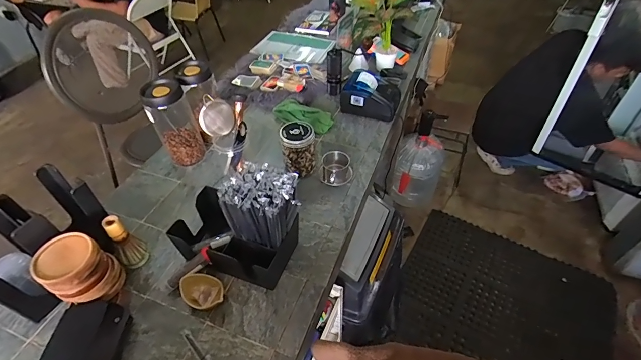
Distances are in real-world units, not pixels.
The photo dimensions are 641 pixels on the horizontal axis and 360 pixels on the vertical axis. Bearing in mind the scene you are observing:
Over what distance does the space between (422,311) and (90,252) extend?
1463 mm

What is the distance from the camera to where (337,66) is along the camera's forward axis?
1.17 m

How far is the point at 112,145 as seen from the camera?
1490mm

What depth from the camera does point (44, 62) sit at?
121.2 cm

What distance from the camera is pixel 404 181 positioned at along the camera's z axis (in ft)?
6.96

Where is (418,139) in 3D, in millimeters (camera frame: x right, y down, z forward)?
(546, -225, 1885)

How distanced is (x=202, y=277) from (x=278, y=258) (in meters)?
0.16

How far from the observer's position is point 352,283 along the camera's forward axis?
1.06 m

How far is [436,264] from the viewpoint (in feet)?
6.10

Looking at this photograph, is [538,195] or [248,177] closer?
[248,177]

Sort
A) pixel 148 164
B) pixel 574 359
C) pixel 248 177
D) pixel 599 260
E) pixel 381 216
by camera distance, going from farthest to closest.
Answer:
1. pixel 599 260
2. pixel 574 359
3. pixel 381 216
4. pixel 148 164
5. pixel 248 177

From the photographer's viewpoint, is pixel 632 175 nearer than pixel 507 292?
No

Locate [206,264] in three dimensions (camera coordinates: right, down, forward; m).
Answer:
(-0.241, 0.179, 0.726)

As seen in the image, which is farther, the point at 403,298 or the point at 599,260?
the point at 599,260

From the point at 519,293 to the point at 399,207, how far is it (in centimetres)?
78.8

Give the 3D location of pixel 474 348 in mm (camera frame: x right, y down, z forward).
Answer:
(728, 793, 1592)

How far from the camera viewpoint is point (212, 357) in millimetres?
633

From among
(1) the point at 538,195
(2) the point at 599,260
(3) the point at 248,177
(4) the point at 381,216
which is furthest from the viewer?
(1) the point at 538,195

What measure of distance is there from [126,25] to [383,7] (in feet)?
3.44

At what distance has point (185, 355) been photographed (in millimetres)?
639

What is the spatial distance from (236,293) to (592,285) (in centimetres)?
195.0

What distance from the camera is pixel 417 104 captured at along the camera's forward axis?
2.63 meters

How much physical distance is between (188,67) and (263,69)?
438 mm
